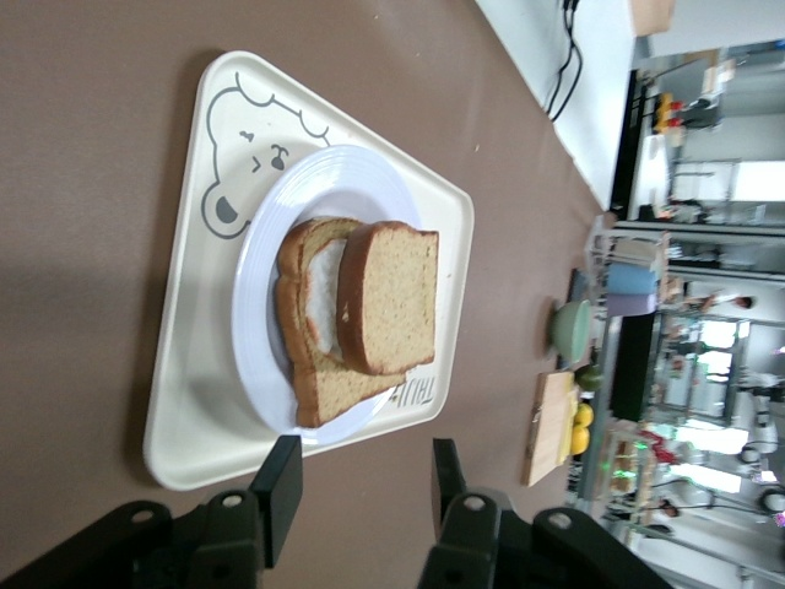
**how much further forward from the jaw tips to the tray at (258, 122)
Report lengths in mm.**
158

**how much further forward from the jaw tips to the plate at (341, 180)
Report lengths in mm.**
187

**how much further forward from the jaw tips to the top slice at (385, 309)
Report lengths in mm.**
171

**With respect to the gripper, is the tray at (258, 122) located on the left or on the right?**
left

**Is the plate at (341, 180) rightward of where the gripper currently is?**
no

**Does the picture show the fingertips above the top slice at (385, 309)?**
no

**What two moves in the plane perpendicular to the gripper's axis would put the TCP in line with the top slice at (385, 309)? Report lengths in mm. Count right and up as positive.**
3, 41

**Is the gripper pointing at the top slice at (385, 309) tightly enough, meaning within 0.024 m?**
no

